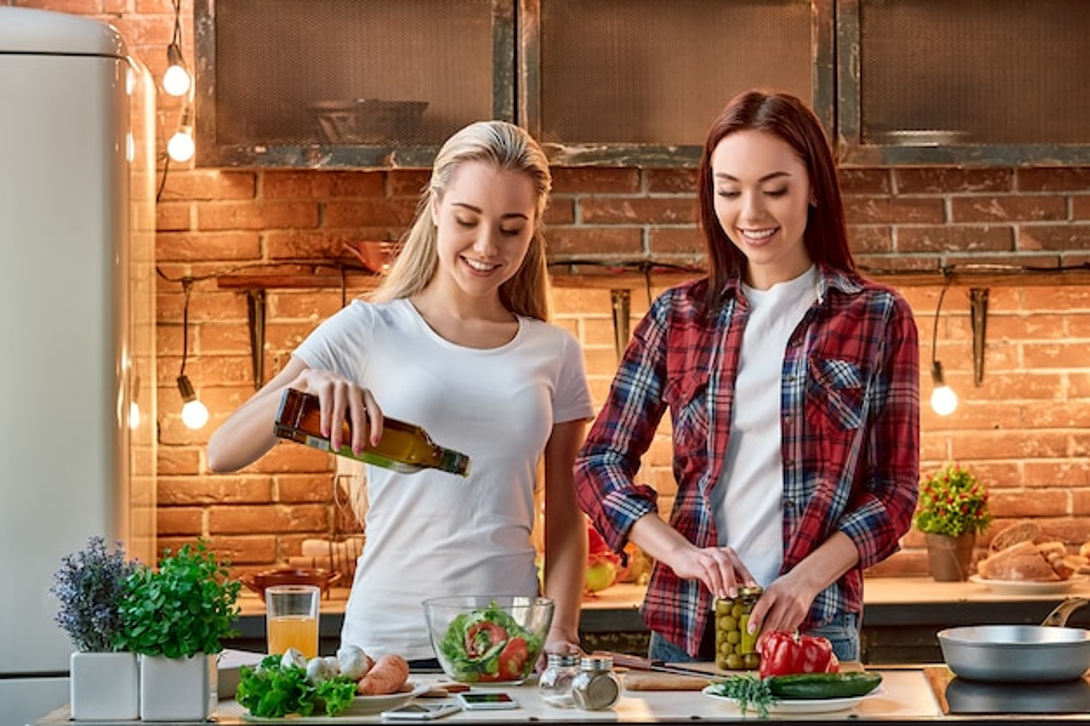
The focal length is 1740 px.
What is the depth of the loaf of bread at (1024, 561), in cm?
403.5
